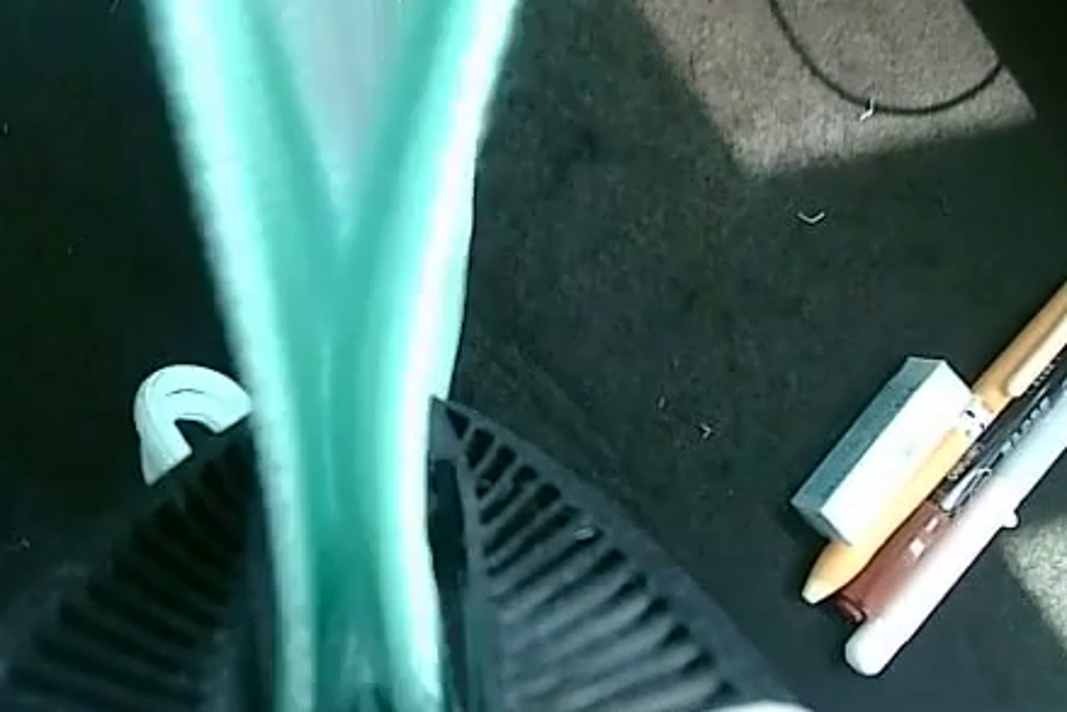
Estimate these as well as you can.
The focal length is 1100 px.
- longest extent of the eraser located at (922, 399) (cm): 6.7
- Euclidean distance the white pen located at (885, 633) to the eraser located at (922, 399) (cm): 7.3
